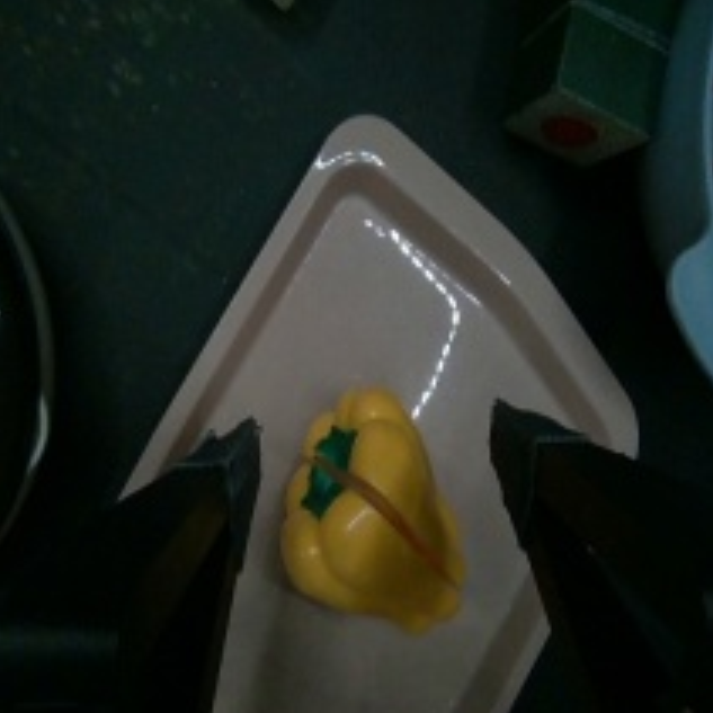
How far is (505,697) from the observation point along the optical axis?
0.20 m

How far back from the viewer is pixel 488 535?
0.696 ft

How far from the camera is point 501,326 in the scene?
210 mm

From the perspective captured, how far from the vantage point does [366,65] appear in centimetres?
20.0

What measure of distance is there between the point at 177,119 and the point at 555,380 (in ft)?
0.53

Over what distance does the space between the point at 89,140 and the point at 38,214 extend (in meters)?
0.03

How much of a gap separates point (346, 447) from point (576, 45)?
123mm

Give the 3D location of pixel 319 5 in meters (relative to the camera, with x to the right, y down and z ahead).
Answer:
(-0.014, -0.097, 0.196)

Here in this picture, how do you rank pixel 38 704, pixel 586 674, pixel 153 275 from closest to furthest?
pixel 38 704
pixel 586 674
pixel 153 275

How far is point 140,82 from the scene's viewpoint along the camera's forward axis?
187mm

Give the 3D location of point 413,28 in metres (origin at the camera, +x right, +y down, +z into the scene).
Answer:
(0.022, -0.093, 0.203)

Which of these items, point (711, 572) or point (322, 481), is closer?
point (711, 572)

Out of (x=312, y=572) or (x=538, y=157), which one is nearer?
(x=312, y=572)

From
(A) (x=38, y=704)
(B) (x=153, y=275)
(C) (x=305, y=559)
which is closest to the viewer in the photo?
(A) (x=38, y=704)

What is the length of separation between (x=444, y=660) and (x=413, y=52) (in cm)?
17.8

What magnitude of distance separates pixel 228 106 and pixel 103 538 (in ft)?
0.46

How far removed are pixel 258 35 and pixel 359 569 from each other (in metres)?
0.14

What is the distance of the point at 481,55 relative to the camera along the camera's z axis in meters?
0.21

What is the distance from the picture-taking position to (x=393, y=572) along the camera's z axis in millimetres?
162

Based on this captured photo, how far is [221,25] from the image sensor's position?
0.626ft

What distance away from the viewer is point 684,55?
0.565ft

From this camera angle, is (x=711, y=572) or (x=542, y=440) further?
(x=542, y=440)

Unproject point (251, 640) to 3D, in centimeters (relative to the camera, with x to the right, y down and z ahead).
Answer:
(-4.0, 8.0, 19.7)
